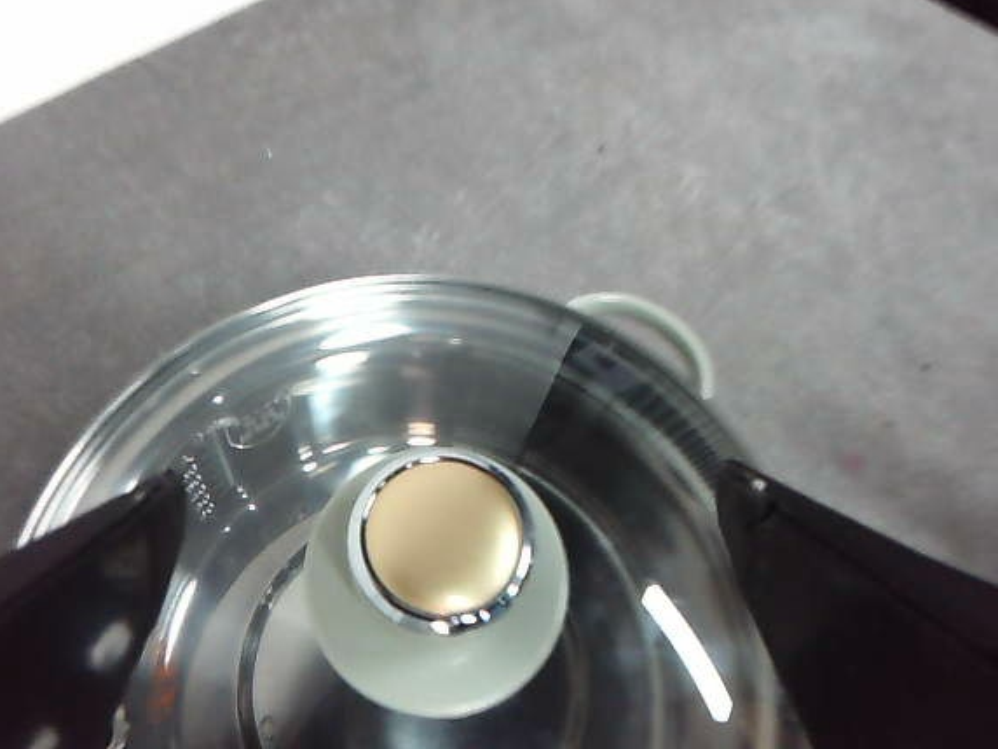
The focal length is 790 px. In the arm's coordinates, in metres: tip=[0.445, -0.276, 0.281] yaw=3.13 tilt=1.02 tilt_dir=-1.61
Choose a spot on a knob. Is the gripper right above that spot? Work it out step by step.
Knob: pixel (440, 582)
Where the gripper would land: (440, 623)
Offset right in the image ~ 0.000 m
Offset up in the image ~ 0.010 m
Image right, in the arm's axes = (cos(yaw), sin(yaw)) = (cos(3.13), sin(3.13)) = (-1.000, 0.012)
Image up, in the arm's axes = (-sin(yaw), cos(yaw)) = (-0.012, -1.000)
Move = offset right * image right + offset up * image up = 0.000 * (-1.000, 0.012) + 0.010 * (-0.012, -1.000) = (0.000, -0.010) m
Goal = tip + move = (0.445, -0.276) + (0.000, -0.010) = (0.445, -0.286) m
Distance to move = sqrt(0.000**2 + (-0.010)**2) = 0.010 m
Lined up (within 0.02 m)? 0.010 < 0.02, so yes
